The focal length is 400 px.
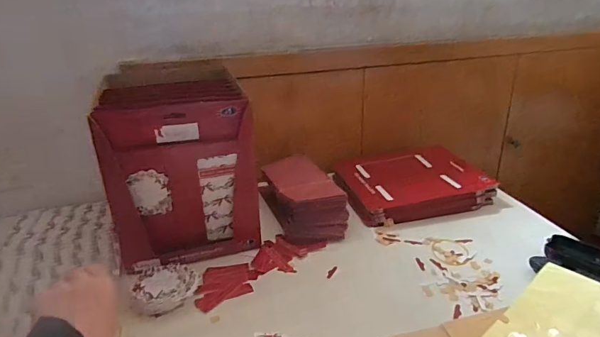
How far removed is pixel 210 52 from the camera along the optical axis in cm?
75.2

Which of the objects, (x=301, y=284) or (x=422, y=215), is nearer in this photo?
(x=301, y=284)

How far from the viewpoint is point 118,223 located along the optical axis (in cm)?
55.1

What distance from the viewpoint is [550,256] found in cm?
57.5

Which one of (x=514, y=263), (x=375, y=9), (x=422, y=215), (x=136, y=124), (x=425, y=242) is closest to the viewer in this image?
(x=136, y=124)

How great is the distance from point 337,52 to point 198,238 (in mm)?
464

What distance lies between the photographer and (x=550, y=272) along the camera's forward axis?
54.4cm

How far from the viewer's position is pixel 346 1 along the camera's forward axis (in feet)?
2.570

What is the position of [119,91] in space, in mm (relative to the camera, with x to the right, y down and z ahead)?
(-262, -112, 584)

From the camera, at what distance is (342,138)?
2.884ft

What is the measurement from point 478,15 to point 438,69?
0.145m

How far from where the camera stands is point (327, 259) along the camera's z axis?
608mm

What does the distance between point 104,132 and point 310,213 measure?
0.320 metres

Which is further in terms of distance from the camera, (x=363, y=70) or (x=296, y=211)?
(x=363, y=70)

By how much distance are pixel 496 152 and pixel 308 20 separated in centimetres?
60.2

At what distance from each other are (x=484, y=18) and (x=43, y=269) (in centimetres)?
100.0

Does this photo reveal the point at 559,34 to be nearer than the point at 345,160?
No

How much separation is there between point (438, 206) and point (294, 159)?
282mm

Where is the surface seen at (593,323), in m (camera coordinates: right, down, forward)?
(0.348, 0.184, 0.474)

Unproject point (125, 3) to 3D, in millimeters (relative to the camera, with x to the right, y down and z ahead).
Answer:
(-299, -282, 688)

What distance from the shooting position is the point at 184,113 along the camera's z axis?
0.533 meters

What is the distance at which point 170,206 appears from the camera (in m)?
0.571

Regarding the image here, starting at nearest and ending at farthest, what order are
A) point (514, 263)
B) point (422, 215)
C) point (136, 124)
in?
point (136, 124) → point (514, 263) → point (422, 215)
